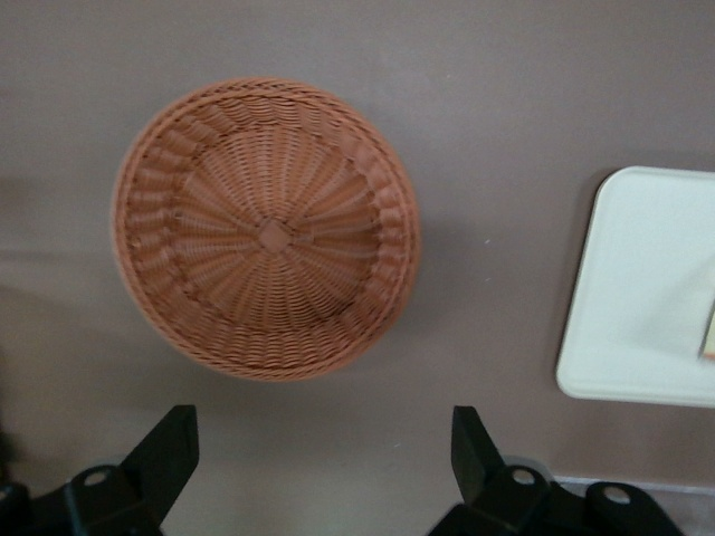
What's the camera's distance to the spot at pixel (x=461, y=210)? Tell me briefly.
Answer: Around 458 millimetres.
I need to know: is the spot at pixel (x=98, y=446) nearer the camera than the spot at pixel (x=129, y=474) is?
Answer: nope
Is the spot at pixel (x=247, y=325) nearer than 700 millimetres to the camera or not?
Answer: yep
